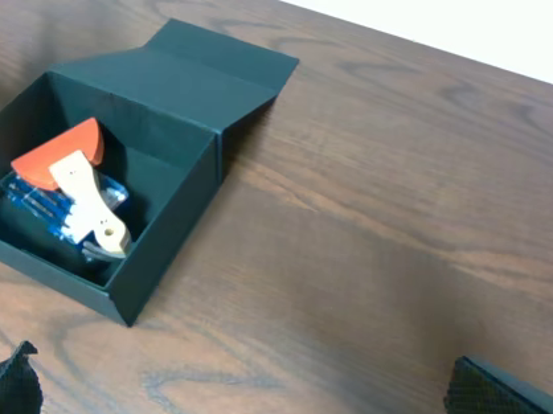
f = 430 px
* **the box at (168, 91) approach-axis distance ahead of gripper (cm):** 40.8
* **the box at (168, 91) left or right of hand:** left
